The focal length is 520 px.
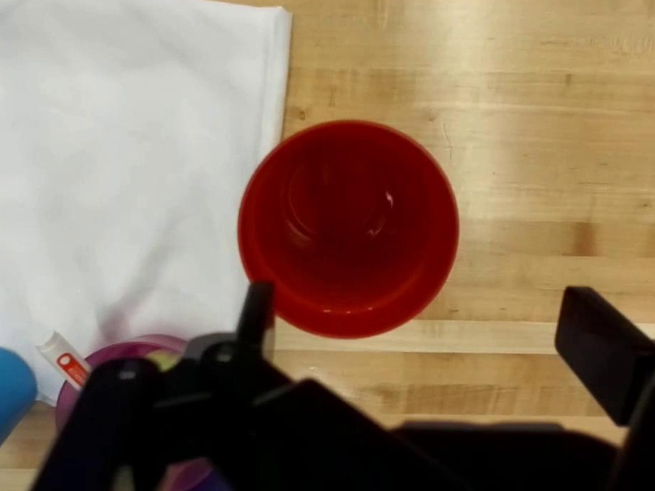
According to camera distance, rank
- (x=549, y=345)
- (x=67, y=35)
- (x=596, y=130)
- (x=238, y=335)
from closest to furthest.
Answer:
(x=238, y=335) → (x=67, y=35) → (x=596, y=130) → (x=549, y=345)

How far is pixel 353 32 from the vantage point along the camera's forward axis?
0.36 m

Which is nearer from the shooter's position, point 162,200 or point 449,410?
point 162,200

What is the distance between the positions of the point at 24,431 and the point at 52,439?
0.02 m

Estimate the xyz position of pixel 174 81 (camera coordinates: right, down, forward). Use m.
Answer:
(-0.105, -0.113, 0.357)

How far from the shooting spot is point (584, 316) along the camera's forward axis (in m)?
0.15

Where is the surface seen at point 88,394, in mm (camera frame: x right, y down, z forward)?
(-45, 28, 97)

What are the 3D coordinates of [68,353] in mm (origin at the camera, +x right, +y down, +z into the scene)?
(-163, 68, 327)

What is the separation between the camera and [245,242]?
0.729 ft

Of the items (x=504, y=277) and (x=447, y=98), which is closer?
(x=447, y=98)

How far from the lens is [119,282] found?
1.261 feet

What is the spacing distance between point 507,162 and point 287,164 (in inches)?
7.89

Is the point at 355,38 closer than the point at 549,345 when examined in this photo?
Yes

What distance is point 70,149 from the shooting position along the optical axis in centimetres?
36.5

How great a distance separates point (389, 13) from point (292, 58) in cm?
7.4

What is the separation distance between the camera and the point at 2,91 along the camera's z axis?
0.35 m

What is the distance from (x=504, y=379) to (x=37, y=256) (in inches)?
14.53

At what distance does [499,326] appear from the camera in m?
0.41

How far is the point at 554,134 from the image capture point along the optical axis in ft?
1.25

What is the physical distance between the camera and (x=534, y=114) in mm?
376

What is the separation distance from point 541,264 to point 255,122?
0.781 ft

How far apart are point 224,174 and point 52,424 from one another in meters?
0.24

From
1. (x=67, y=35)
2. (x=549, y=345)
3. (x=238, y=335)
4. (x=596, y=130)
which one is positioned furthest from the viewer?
(x=549, y=345)
